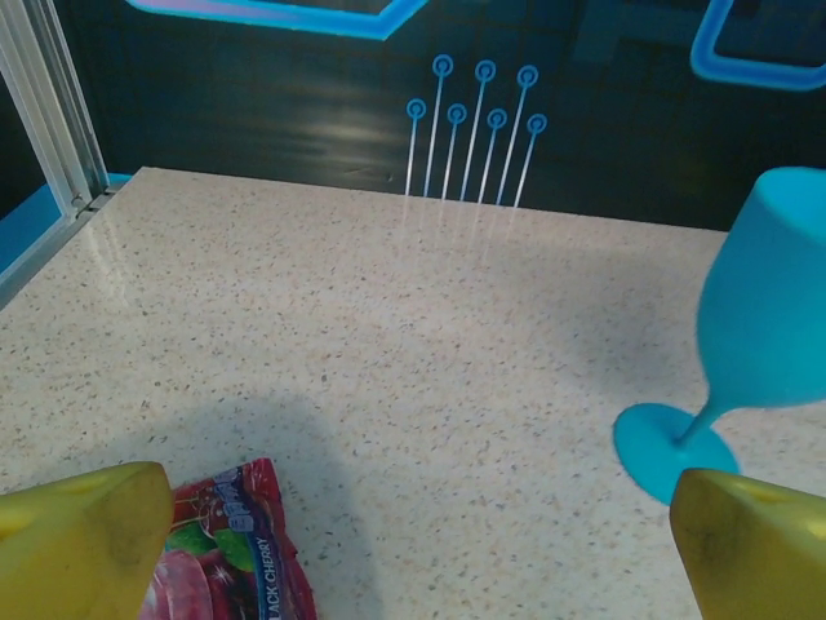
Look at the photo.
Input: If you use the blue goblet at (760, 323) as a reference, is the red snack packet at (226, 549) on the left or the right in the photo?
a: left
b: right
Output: a
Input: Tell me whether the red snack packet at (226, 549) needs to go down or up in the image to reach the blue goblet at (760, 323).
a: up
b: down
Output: a
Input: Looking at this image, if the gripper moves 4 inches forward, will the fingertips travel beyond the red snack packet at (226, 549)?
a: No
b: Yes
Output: b
